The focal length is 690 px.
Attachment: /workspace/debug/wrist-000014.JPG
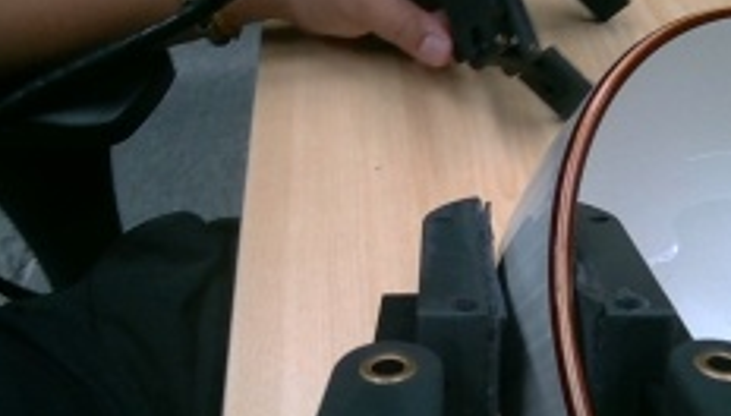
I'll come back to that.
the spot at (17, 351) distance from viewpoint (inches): 13
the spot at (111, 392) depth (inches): 12
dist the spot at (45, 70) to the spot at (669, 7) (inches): 15
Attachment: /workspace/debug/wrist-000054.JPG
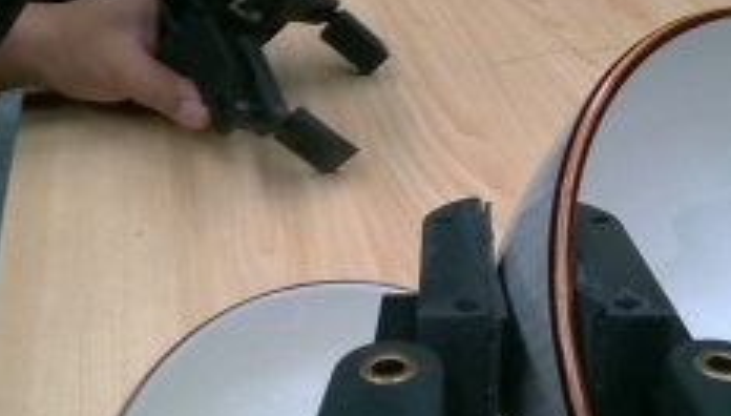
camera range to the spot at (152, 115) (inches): 17
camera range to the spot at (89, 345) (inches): 12
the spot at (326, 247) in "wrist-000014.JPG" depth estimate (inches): 12
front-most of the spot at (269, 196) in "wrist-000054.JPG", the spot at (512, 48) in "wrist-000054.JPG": spot at (269, 196) in "wrist-000054.JPG"
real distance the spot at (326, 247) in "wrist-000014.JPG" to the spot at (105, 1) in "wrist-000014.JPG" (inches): 8
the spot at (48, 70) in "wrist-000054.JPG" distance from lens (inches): 16
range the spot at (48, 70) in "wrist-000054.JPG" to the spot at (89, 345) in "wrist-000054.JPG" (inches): 7
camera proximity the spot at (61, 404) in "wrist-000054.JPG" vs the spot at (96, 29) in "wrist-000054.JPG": spot at (61, 404) in "wrist-000054.JPG"
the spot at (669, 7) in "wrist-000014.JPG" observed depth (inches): 16
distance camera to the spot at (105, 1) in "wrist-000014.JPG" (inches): 15
